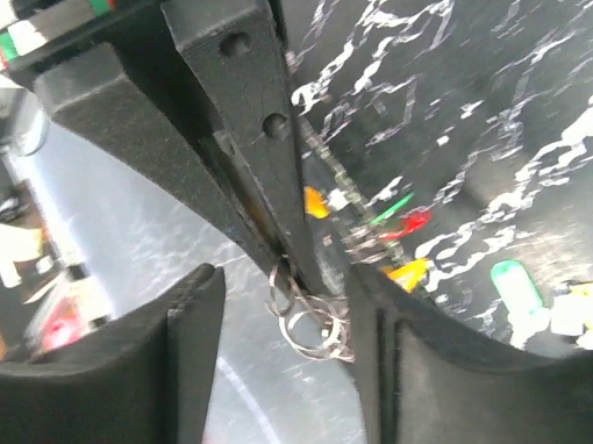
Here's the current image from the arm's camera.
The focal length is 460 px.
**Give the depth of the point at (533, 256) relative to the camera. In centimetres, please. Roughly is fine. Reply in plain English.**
From the lens, the point at (533, 256) is about 37 cm away.

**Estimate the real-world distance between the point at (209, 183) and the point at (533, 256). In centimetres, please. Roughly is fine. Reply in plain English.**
The point at (533, 256) lies at a distance from the point at (209, 183) of about 31 cm.

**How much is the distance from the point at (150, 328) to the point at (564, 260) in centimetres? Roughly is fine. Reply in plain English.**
From the point at (150, 328) to the point at (564, 260) it is 35 cm.

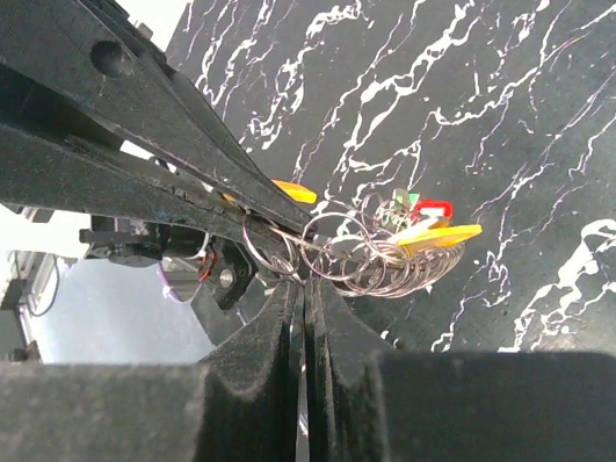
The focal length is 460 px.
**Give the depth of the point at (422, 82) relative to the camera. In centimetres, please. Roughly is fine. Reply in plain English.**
From the lens, the point at (422, 82) is about 37 cm away.

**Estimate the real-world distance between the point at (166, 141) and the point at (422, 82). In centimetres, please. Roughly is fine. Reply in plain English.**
The point at (422, 82) lies at a distance from the point at (166, 141) of about 30 cm.

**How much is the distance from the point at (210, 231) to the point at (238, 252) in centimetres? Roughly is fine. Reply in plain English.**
From the point at (210, 231) to the point at (238, 252) it is 37 cm.

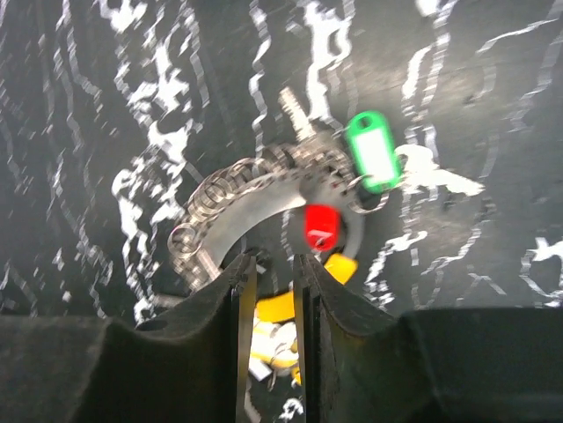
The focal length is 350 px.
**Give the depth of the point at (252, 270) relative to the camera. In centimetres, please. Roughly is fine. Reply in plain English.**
From the lens, the point at (252, 270) is about 14 cm away.

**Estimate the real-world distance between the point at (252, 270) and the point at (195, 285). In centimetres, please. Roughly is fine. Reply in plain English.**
The point at (195, 285) lies at a distance from the point at (252, 270) of about 14 cm.

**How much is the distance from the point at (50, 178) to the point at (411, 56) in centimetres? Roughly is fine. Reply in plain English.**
From the point at (50, 178) to the point at (411, 56) it is 27 cm.

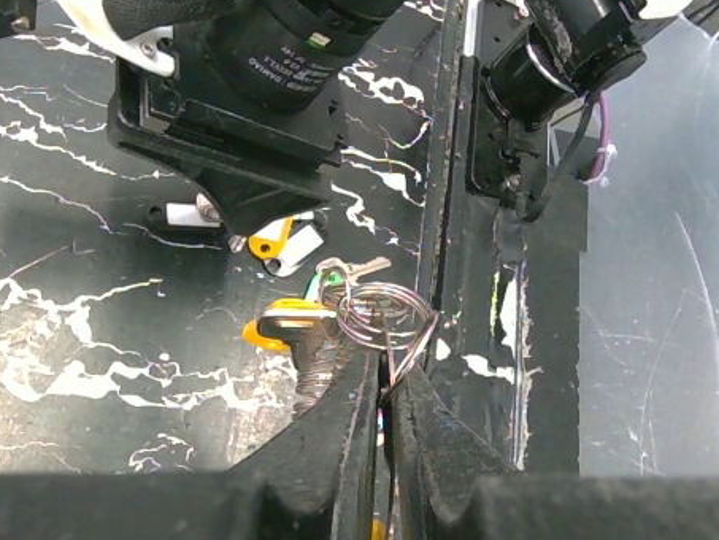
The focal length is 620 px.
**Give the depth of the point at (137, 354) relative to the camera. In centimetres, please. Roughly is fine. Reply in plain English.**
From the lens, the point at (137, 354) is about 33 cm away.

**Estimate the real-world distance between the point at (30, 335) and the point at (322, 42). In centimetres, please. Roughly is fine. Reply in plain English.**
The point at (322, 42) lies at a distance from the point at (30, 335) of about 21 cm.

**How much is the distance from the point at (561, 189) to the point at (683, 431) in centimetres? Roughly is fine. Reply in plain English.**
From the point at (561, 189) to the point at (683, 431) it is 21 cm.

